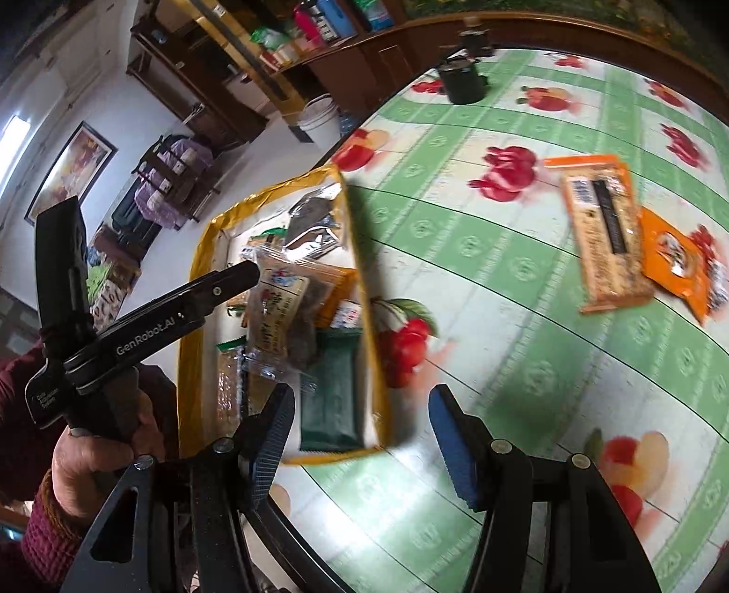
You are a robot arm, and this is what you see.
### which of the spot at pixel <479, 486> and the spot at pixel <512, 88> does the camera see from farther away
It would be the spot at pixel <512, 88>.

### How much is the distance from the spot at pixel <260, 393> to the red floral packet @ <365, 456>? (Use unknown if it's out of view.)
unknown

